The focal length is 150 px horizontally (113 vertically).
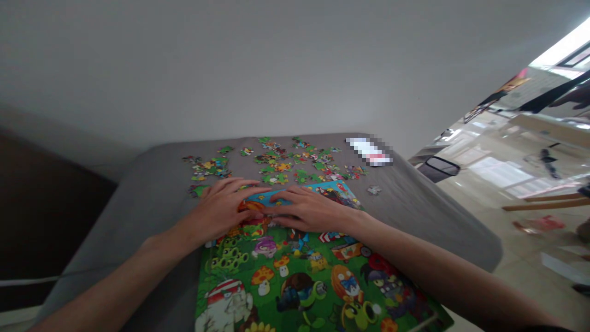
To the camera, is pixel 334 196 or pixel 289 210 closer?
pixel 289 210

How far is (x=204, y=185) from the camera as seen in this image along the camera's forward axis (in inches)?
11.96

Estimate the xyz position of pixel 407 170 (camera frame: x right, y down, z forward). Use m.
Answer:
(0.301, 0.015, 0.412)

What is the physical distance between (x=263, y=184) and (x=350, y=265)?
0.239 metres

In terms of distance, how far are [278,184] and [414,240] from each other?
0.847 feet

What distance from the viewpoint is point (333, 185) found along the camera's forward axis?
0.349m

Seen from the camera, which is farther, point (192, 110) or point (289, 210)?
point (192, 110)

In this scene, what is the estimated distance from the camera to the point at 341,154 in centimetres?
43.9

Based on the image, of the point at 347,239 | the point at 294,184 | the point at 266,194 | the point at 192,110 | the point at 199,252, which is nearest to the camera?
the point at 199,252

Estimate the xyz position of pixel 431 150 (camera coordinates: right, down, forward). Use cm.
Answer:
(102.1, -16.5, 114.2)

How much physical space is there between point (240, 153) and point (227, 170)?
0.076 metres

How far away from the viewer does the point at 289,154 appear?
41.1 centimetres

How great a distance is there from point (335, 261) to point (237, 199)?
0.648 feet

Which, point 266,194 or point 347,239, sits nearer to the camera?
point 347,239

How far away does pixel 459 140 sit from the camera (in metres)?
3.871

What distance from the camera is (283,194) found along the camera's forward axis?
0.262 meters

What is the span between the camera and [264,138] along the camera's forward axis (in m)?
0.440

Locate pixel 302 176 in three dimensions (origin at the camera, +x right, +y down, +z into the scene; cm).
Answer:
(0.9, 3.0, 36.0)

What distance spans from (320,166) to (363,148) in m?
0.197

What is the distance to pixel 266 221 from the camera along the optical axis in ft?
0.866

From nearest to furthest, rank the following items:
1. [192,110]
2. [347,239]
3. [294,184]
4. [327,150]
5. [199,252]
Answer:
[199,252] < [347,239] < [294,184] < [327,150] < [192,110]

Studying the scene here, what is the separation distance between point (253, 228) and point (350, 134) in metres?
0.507

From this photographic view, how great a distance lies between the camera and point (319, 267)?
218 millimetres
